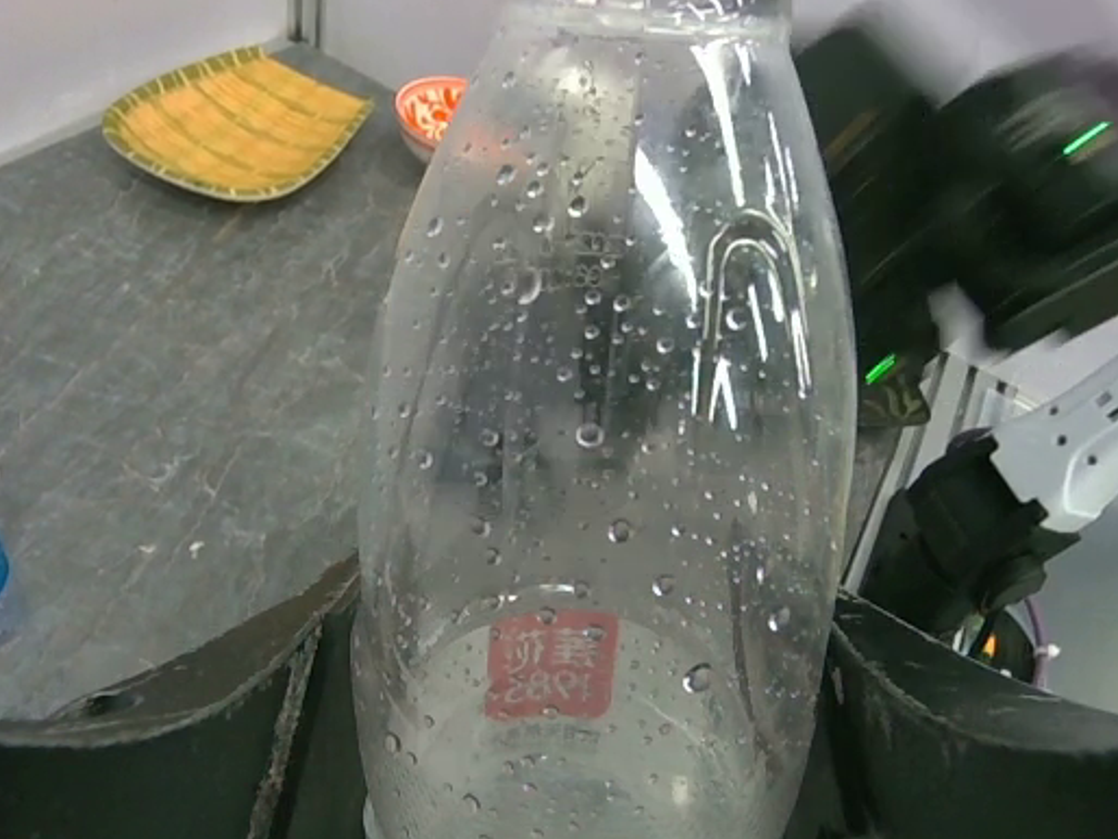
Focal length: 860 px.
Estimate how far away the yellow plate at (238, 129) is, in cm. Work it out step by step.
True size ≈ 16.8 cm
Edges: (149, 83), (325, 169)
Size in pixels = sqrt((325 - 149)^2 + (169 - 83)^2) = 196 px
Distance = focal length * true size / size in pixels = 860 * 16.8 / 196 = 73.7 cm
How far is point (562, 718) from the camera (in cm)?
7.9
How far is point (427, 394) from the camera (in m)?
0.079
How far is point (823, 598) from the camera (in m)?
0.091
